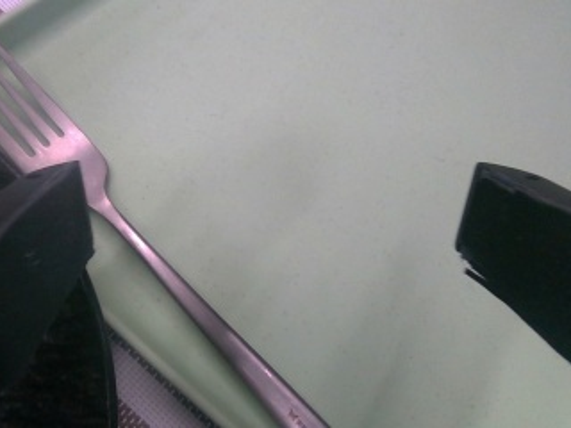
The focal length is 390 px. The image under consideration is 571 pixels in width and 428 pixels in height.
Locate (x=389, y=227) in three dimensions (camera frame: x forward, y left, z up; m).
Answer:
(0.161, -0.042, -0.005)

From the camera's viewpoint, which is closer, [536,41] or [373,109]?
[373,109]

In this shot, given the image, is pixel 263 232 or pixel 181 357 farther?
pixel 263 232

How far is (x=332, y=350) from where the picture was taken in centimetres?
14.1

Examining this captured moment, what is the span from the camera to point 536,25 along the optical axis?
21.6 cm

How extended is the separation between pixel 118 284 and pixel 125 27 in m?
0.103

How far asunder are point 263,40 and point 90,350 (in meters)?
0.138

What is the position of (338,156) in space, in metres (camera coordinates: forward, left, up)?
(0.163, -0.021, 0.024)

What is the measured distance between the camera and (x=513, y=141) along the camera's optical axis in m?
0.191

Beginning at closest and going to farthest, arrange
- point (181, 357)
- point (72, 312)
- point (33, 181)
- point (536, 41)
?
point (33, 181), point (72, 312), point (181, 357), point (536, 41)

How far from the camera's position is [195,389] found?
120mm

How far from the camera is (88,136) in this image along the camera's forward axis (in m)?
0.136

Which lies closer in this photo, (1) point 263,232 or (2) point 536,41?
(1) point 263,232

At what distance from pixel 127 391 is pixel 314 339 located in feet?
0.215

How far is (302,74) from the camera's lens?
0.168 metres

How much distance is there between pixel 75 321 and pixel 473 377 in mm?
144

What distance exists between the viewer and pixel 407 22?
192 millimetres

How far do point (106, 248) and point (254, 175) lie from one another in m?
0.061

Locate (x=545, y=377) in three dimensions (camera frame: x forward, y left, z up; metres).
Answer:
(0.162, -0.102, -0.065)

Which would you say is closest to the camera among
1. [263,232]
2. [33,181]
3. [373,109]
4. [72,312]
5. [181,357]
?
[33,181]

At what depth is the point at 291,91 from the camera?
6.49 inches

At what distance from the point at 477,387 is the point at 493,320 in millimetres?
28

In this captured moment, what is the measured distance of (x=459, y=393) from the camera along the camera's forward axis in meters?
0.151
